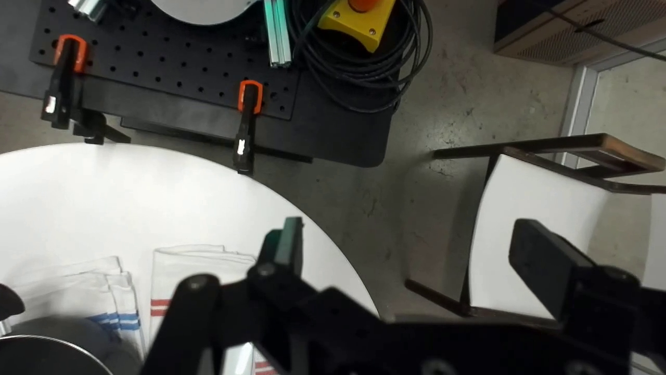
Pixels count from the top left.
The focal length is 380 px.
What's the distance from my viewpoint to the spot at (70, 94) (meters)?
The estimated depth of the spot at (70, 94) from the camera is 0.426 m.
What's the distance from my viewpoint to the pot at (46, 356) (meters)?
The estimated depth of the pot at (46, 356) from the camera is 0.539 m.
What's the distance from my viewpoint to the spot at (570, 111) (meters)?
The estimated depth of the spot at (570, 111) from the camera is 1.577 m.
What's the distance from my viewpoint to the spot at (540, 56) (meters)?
The estimated depth of the spot at (540, 56) from the camera is 1.504 m.
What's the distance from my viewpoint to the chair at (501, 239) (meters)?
The estimated depth of the chair at (501, 239) from the camera is 1.015 m.
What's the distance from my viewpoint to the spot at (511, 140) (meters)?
The estimated depth of the spot at (511, 140) from the camera is 1.543 m.
